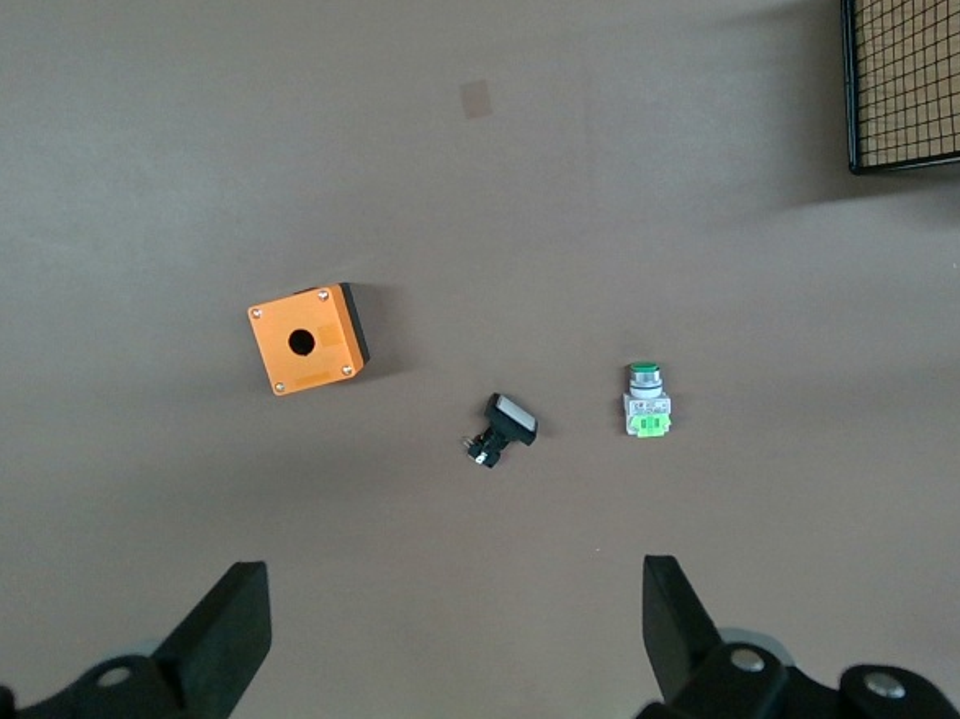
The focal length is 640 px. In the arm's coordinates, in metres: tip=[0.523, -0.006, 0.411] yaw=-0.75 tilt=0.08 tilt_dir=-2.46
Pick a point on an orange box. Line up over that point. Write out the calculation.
Orange box: pixel (308, 330)
Where the gripper would land: (494, 324)
Error right in the image ≈ -0.150 m
Error up in the image ≈ 0.008 m
Image right, in the arm's axes = (cos(yaw), sin(yaw)) = (cos(-0.75), sin(-0.75)) = (0.732, -0.682)
Image up, in the arm's axes = (-sin(yaw), cos(yaw)) = (0.682, 0.732)
Move = error right × image right + error up × image up = -0.150 × (0.732, -0.682) + 0.008 × (0.682, 0.732) = (-0.104, 0.108) m
Target = tip + move = (0.523, -0.006) + (-0.104, 0.108) = (0.419, 0.102) m
Length of the move = √((-0.104)² + 0.108²) = 0.150 m
Lined up already (within 0.02 m)? 0.150 ≥ 0.02, so no
